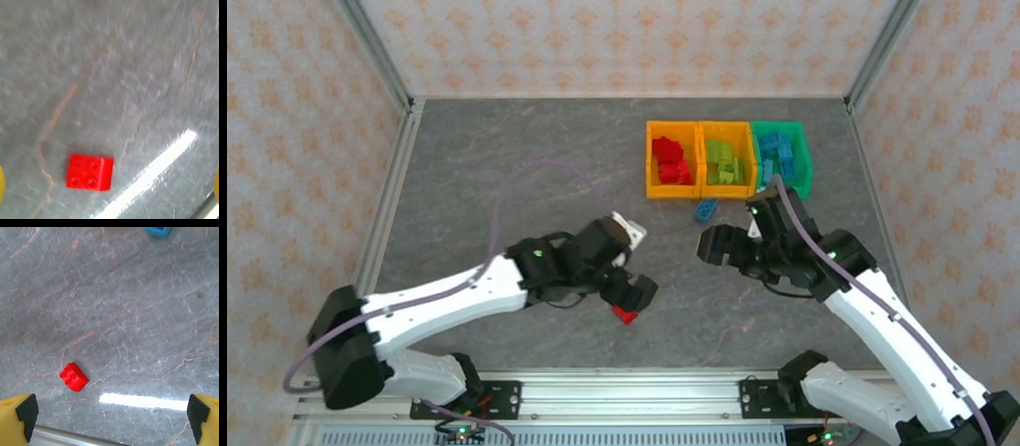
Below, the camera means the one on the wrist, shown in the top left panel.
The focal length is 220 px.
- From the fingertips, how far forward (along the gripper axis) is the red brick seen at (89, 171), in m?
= 0.09
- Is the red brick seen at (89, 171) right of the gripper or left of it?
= left
